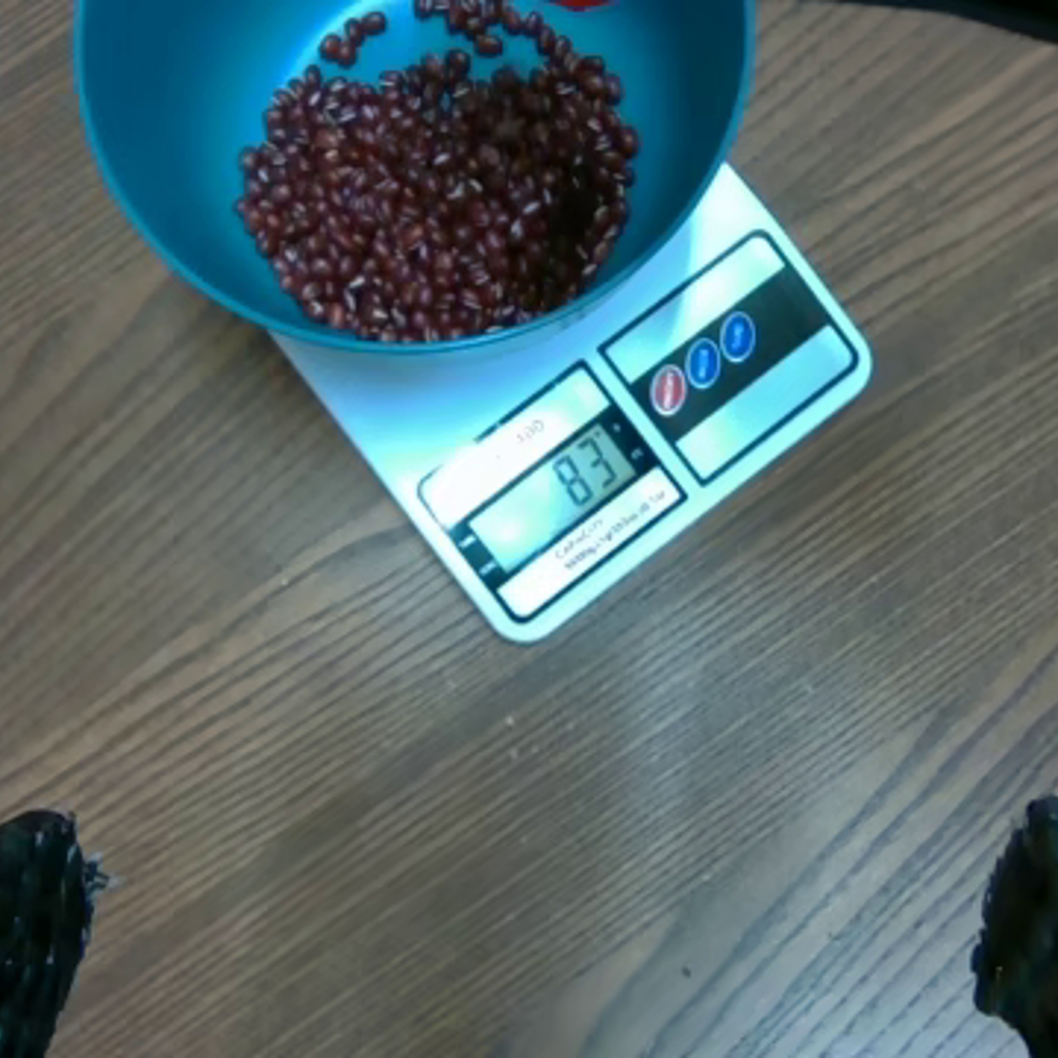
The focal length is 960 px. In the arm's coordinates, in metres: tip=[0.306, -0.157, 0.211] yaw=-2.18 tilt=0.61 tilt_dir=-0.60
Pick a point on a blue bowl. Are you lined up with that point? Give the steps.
Blue bowl: at (180, 60)
Spot straight below the gripper: (554, 739)
Gap right in the picture ≈ -0.106 m
Gap up in the picture ≈ 0.191 m
Picture right, in the arm's axes = (cos(yaw), sin(yaw)) = (cos(-2.18), sin(-2.18)) = (-0.572, -0.820)
Picture up, in the arm's axes = (-sin(yaw), cos(yaw)) = (0.820, -0.572)
Move = gap right × picture right + gap up × picture up = -0.106 × (-0.572, -0.820) + 0.191 × (0.820, -0.572) = (0.217, -0.022) m
New position = tip + move = (0.306, -0.157) + (0.217, -0.022) = (0.523, -0.179) m
Distance to move = √(0.217² + (-0.022)²) = 0.218 m
Lined up (within 0.02 m)? 0.218 ≥ 0.02, so no
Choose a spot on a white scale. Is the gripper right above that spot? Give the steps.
White scale: at (553, 445)
Spot straight below the gripper: (554, 739)
Gap right in the picture ≈ -0.001 m
Gap up in the picture ≈ 0.093 m
Picture right, in the arm's axes = (cos(yaw), sin(yaw)) = (cos(-2.18), sin(-2.18)) = (-0.572, -0.820)
Picture up, in the arm's axes = (-sin(yaw), cos(yaw)) = (0.820, -0.572)
Move = gap right × picture right + gap up × picture up = -0.001 × (-0.572, -0.820) + 0.093 × (0.820, -0.572) = (0.077, -0.052) m
New position = tip + move = (0.306, -0.157) + (0.077, -0.052) = (0.383, -0.209) m
Distance to move = √(0.077² + (-0.052)²) = 0.093 m
Lined up (within 0.02 m)? 0.093 ≥ 0.02, so no
